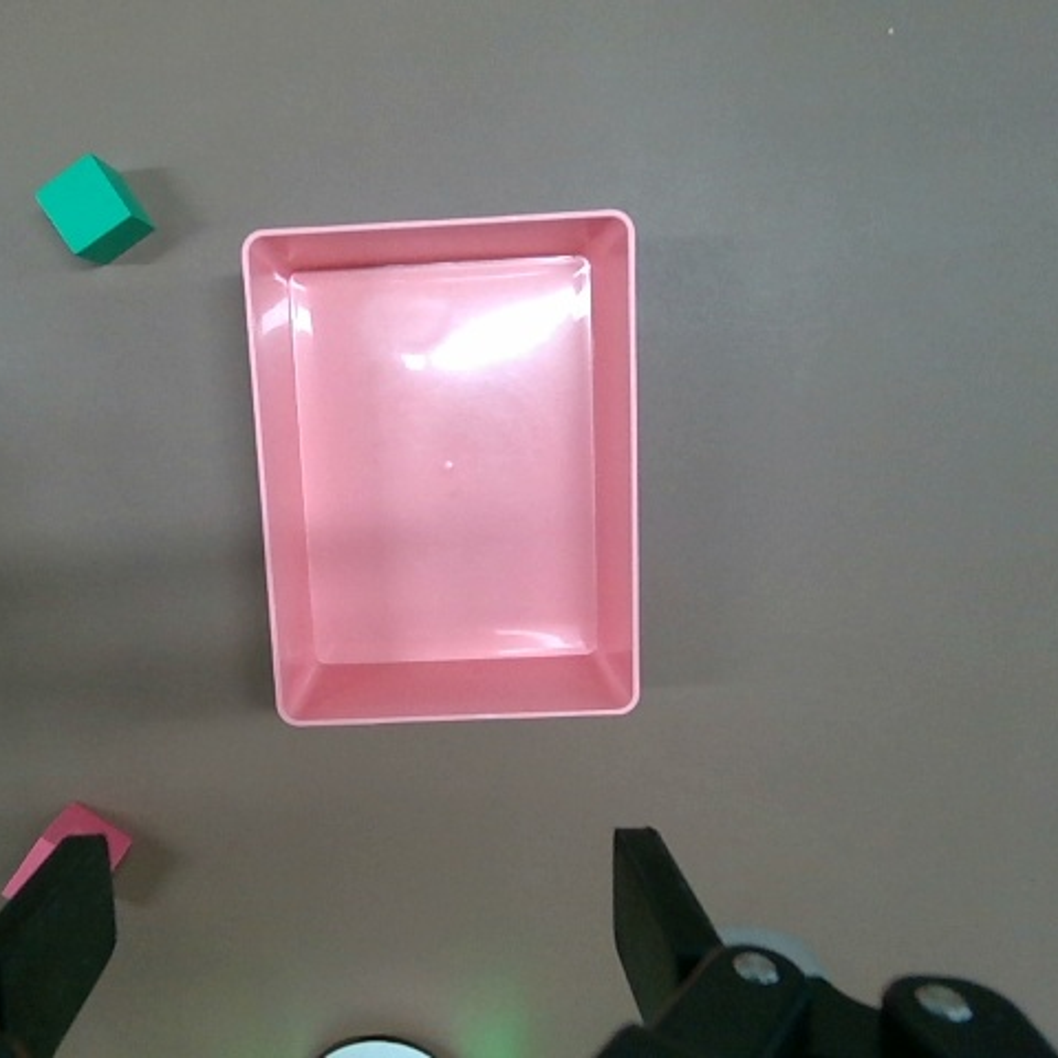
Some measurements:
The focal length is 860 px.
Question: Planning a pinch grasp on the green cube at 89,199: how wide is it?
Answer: 0.055 m

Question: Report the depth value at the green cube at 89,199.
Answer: 0.570 m

